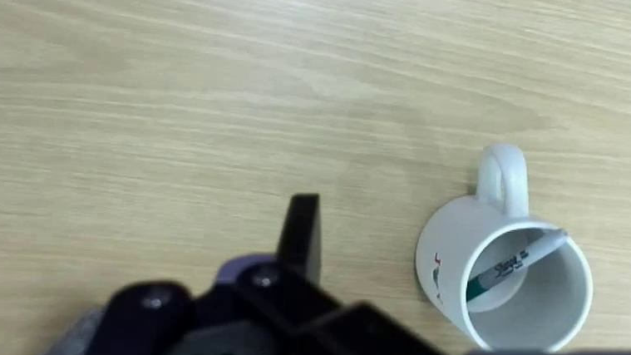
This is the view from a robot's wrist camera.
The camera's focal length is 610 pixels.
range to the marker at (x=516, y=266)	37.8 centimeters
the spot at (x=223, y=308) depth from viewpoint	11.6 centimeters
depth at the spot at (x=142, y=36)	44.5 centimeters
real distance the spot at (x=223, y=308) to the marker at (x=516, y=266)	30.0 centimeters
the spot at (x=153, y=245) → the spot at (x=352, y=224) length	14.6 centimeters
